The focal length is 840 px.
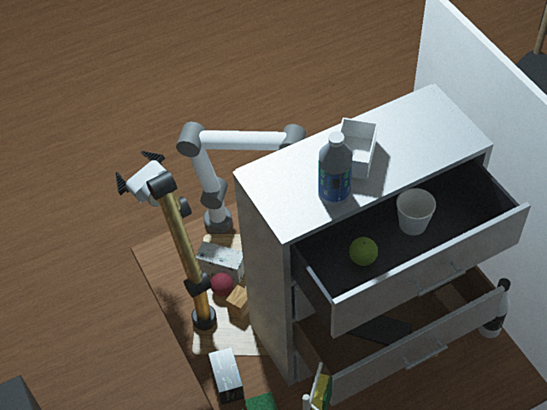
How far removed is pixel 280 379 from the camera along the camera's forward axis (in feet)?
7.291

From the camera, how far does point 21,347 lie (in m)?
3.128

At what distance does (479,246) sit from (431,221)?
0.163 m

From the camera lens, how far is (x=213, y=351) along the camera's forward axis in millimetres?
2277

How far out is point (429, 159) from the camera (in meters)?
1.810

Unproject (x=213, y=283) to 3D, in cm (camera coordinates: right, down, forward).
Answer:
(-16.8, 21.8, 234.3)

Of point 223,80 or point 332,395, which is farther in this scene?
point 223,80

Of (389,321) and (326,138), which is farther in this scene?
(389,321)

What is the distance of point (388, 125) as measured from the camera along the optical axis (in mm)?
1875

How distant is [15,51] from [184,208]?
2429 millimetres

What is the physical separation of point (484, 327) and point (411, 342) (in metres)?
0.393

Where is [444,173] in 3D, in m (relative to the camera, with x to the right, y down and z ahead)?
(0.394, -0.072, 1.936)

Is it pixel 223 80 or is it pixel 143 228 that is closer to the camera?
pixel 143 228

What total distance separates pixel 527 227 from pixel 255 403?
2.934ft

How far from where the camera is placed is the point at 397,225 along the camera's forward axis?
1900 mm

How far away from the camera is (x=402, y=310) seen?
6.984ft

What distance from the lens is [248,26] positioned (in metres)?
4.182

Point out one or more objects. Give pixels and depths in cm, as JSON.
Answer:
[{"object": "block", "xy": [238, 302], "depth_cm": 229.2}, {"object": "box", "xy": [448, 299], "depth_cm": 209.2}]
